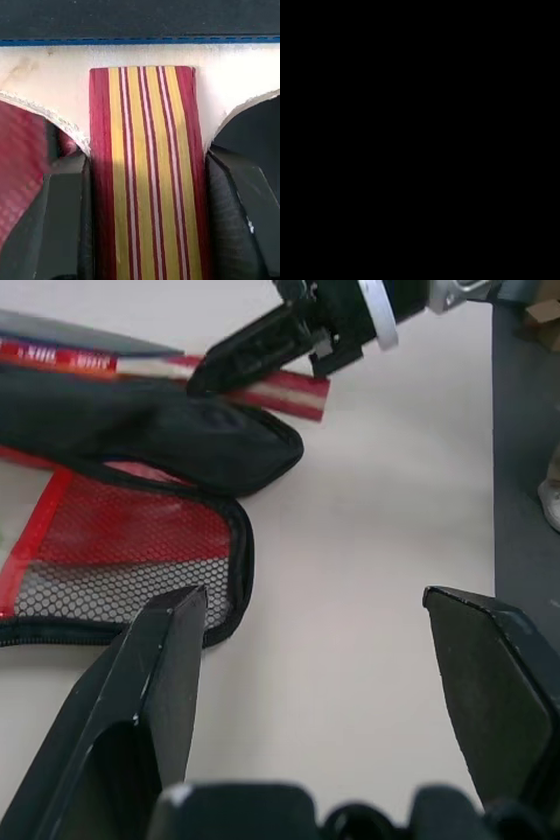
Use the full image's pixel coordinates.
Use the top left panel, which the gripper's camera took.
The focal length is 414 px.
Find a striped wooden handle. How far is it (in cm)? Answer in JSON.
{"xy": [143, 186], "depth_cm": 8.1}
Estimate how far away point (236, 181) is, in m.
0.07
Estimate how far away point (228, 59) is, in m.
0.10
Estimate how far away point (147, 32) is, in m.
0.10
